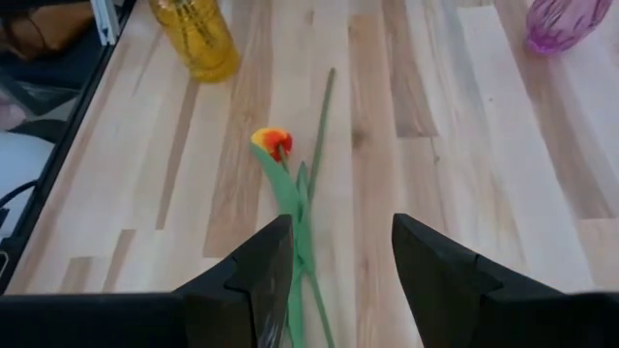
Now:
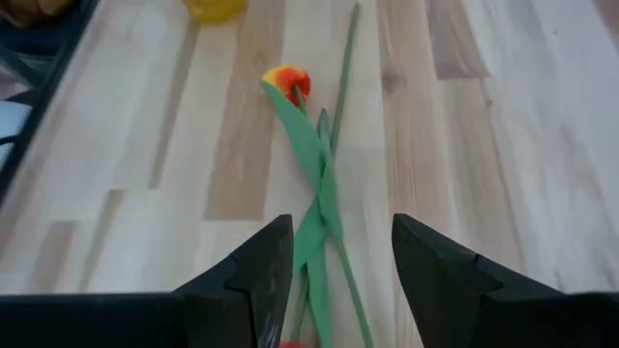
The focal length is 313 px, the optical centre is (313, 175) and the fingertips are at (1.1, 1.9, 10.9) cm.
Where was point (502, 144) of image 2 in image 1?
[446, 195]
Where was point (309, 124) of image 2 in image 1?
[289, 178]
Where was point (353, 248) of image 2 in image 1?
[324, 282]
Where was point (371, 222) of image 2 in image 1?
[339, 261]
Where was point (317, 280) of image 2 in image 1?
[295, 309]
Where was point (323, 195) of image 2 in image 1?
[300, 238]
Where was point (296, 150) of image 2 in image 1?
[278, 200]
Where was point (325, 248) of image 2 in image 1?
[302, 282]
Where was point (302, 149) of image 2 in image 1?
[283, 199]
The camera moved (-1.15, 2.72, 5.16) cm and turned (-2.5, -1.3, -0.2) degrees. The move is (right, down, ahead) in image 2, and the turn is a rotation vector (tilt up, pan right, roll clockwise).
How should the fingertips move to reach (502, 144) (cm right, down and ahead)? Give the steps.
Same point in image 1: (446, 195)
Lens distortion: small
With the camera's turn undone = (446, 195) rotated by (2.5, 1.3, 0.2) degrees = (454, 182)
Shift in x = 454 - 502 = -48 px
Pixels from centre = 454 - 313 = 141 px
Depth = (focal length * move right - pixels from centre * move ahead) / shift = (313 * (-1.15) - 141 * 5.16) / (-48) = (-359.95 - 727.56) / (-48) = -1087.51 / (-48) = 22.7 cm
Right of the camera = (x - centre x) * depth / focal length = (502 - 313) * 22.7 / 313 = 13.7 cm
Down from the camera = (y - centre y) * depth / focal length = (144 - 175) * 22.7 / 313 = -2.2 cm
From the fingertips = (right, down, depth) - fingertips = (13.7, -2.2, 22.7) - (1.1, 1.9, 10.9) = (12.6, -4.1, 11.8) cm
Is that point where the fingertips would close? no
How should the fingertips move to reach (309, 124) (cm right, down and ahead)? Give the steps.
Same point in image 1: (289, 178)
Lens distortion: small
With the camera's turn undone = (289, 178) rotated by (2.5, 1.3, 0.2) degrees = (296, 164)
Shift in y = 164 - 124 = 40 px
Pixels from centre = 164 - 175 = -11 px
Depth = (focal length * move down - pixels from centre * move ahead) / shift = (313 * 2.72 - (-11) * 5.16) / 40 = (851.36 - (-56.76)) / 40 = 908.12 / 40 = 22.7 cm
Right of the camera = (x - centre x) * depth / focal length = (309 - 313) * 22.7 / 313 = -0.3 cm
Down from the camera = (y - centre y) * depth / focal length = (124 - 175) * 22.7 / 313 = -3.7 cm
From the fingertips = (right, down, depth) - fingertips = (-0.3, -3.7, 22.7) - (1.1, 1.9, 10.9) = (-1.4, -5.6, 11.8) cm
Is that point where the fingertips would close? no
